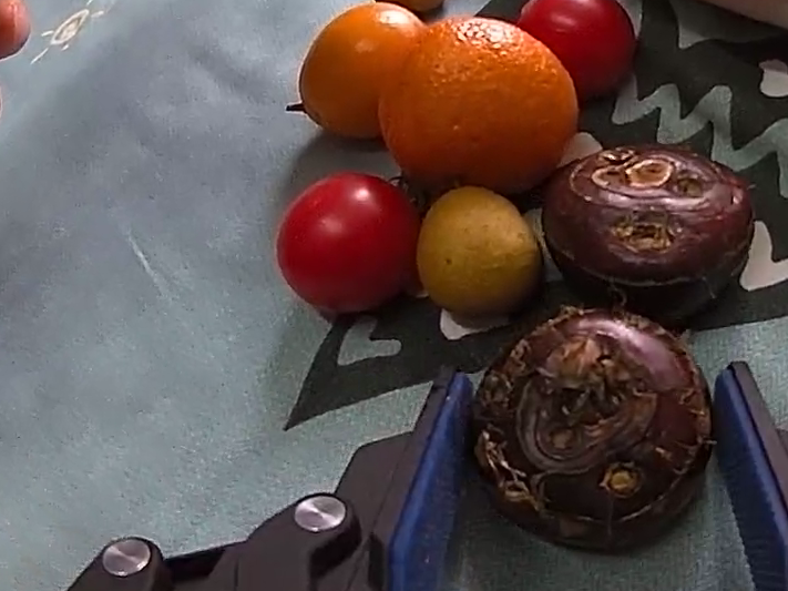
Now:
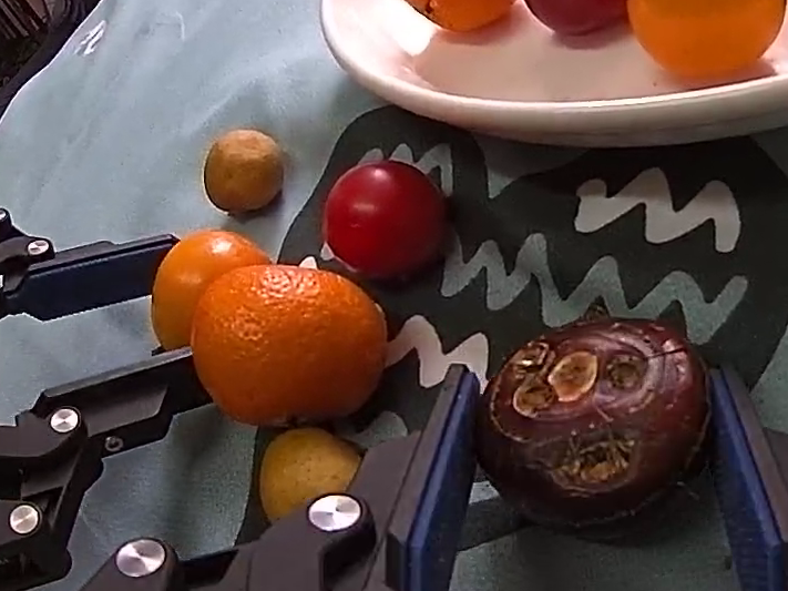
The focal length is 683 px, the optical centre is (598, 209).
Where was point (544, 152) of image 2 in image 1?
[739, 22]
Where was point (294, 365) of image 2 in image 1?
[493, 124]
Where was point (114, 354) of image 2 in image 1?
[227, 111]
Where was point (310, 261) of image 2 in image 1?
hidden
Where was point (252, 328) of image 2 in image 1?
[460, 79]
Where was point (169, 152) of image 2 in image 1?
out of view
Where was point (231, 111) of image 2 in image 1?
out of view
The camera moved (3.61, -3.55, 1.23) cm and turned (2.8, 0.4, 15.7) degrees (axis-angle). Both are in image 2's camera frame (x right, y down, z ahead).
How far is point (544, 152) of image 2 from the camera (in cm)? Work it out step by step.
In image 1: (739, 22)
Lens distortion: small
With the camera's turn undone = (739, 22) rotated by (-2.8, -0.4, -15.7) degrees = (682, 27)
Parallax in x = 682 - 544 = 138 px
Pixels from centre = 682 - 598 = 84 px
Depth = (focal length * move right - pixels from centre * move ahead) / parallax = (683 * 3.61 - 84 * 1.23) / 138 = (2465.63 - 103.32) / 138 = 2362.31 / 138 = 17.1 cm
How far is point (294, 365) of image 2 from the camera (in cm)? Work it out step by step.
In image 1: (493, 124)
Lens distortion: too large to triangulate
Depth ≈ 12.6 cm
